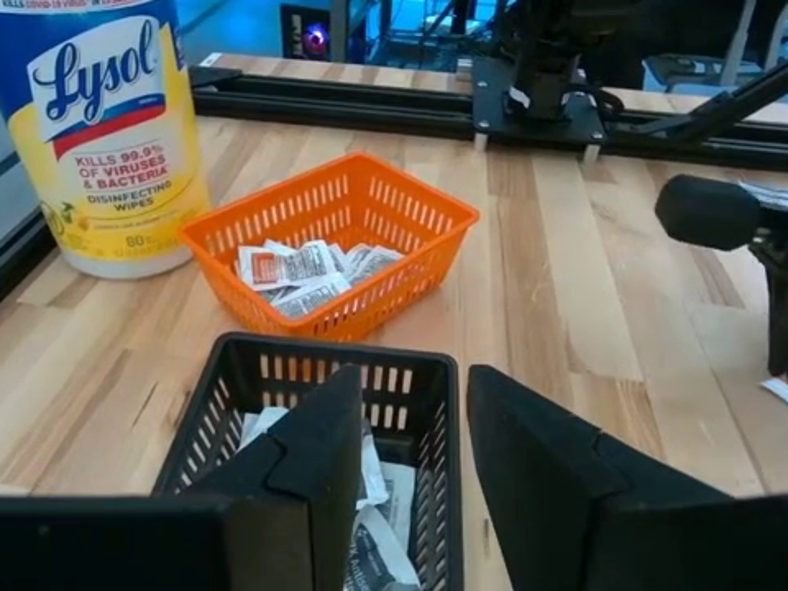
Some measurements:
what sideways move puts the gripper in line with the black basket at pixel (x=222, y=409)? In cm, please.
left: 7.9 centimetres
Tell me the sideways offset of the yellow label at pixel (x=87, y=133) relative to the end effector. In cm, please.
left: 16.8 centimetres
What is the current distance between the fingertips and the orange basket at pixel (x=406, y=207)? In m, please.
0.281 metres
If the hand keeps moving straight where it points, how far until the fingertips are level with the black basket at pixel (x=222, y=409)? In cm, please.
12.0 centimetres
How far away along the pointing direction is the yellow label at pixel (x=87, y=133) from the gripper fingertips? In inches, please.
8.4 inches
